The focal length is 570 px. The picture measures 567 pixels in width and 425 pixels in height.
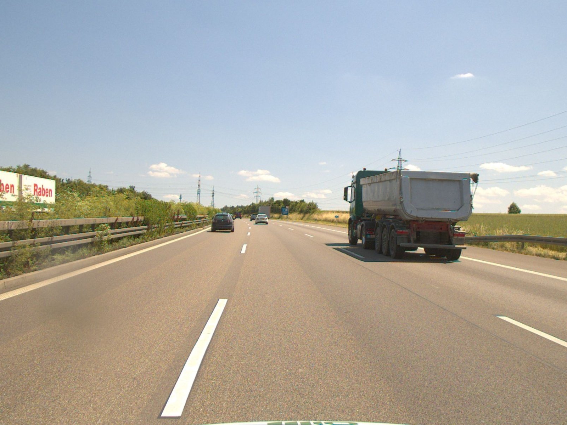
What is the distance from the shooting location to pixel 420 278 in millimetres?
13900

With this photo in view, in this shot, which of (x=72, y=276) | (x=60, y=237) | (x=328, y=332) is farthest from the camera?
(x=60, y=237)

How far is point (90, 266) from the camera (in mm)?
15540

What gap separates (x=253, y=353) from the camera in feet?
20.6

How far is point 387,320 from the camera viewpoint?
8.37 metres

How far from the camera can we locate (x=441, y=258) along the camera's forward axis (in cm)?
2026

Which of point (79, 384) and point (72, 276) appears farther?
point (72, 276)

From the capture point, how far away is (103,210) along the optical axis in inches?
903

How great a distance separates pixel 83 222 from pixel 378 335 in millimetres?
13527

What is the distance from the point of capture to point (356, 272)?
1499 cm

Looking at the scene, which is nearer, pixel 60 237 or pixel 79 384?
pixel 79 384

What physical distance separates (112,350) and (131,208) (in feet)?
71.8

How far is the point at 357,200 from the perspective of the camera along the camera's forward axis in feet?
95.0

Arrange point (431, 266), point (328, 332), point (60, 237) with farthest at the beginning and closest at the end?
1. point (431, 266)
2. point (60, 237)
3. point (328, 332)

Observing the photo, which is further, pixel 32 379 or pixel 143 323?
pixel 143 323

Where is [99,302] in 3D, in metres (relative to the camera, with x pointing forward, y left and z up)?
(9.59, 3.09, -1.43)

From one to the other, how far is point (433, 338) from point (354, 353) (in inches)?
51.5

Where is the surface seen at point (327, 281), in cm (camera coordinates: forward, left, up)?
(1289, -100, -147)

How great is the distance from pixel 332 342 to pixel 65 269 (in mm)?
9696

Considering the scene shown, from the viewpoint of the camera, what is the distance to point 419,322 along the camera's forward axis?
820 cm

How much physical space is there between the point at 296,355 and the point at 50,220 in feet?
36.9

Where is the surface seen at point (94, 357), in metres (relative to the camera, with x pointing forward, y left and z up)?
(5.97, 1.97, -1.44)

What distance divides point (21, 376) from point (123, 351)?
1.21 m
